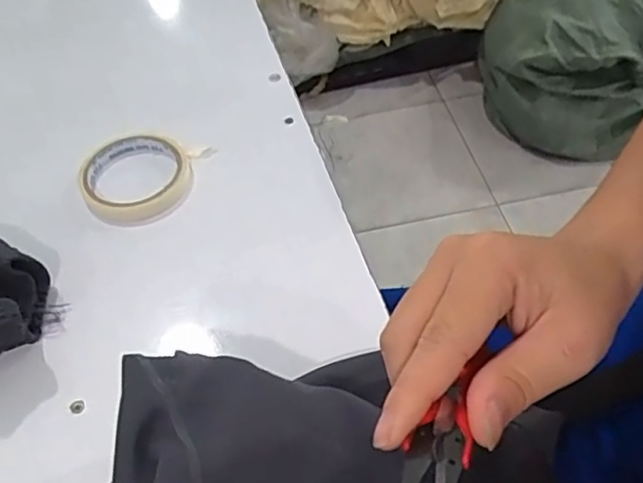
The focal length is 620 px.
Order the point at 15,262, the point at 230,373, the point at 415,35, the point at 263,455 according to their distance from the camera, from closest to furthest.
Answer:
1. the point at 263,455
2. the point at 230,373
3. the point at 15,262
4. the point at 415,35

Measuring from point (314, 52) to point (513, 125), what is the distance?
549mm

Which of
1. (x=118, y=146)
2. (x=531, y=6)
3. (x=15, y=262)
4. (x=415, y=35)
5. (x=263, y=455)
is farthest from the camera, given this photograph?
(x=415, y=35)

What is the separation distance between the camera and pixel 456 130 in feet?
5.61

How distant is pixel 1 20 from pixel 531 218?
1.14 m

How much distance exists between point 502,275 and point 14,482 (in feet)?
1.05

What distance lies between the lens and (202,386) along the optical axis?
1.089 feet

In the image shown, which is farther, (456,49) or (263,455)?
(456,49)

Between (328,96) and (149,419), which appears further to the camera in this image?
(328,96)

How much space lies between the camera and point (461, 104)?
5.753ft

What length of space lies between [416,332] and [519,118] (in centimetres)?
143.2

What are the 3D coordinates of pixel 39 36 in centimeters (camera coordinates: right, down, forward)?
(-47.2, -34.3, 103.9)

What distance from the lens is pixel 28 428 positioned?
39.6cm

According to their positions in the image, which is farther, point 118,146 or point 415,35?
point 415,35

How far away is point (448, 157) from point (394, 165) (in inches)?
6.43

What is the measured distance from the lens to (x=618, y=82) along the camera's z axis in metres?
1.40

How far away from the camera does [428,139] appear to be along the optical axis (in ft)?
5.50

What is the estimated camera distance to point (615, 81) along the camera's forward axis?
1395 millimetres

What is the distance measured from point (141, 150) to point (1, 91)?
0.72 meters

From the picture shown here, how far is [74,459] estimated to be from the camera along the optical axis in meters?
0.38

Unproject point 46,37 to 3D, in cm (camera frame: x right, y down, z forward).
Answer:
(-46.3, -34.4, 104.7)

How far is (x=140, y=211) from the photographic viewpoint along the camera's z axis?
49.6 cm

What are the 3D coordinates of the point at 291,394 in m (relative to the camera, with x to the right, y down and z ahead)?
(-0.016, 0.083, 0.339)
